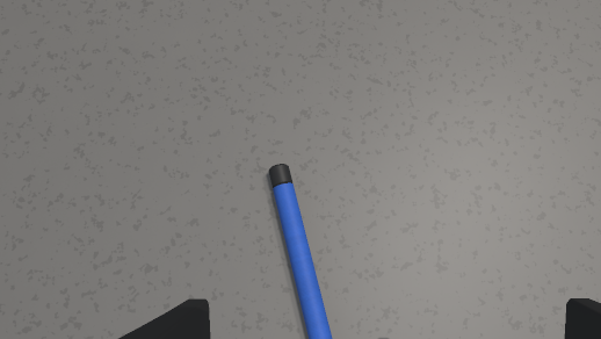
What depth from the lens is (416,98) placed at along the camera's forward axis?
0.252m

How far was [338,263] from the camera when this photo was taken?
228 mm

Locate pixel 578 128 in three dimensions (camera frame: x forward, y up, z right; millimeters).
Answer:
(245, 20, 139)

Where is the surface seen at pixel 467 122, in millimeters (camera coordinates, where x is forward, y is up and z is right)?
(247, 23, 83)

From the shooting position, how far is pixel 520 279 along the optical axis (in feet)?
0.738

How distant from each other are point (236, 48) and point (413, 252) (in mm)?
134

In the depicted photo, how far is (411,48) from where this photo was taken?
0.260m

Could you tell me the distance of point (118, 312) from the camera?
22.4 centimetres

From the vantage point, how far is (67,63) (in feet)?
0.853

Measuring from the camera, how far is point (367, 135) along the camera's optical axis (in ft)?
0.808

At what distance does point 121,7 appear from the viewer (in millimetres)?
269

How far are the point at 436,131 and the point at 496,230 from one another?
5.5 centimetres

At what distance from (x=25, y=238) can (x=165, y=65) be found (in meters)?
0.103

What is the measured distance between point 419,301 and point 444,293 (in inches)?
0.48
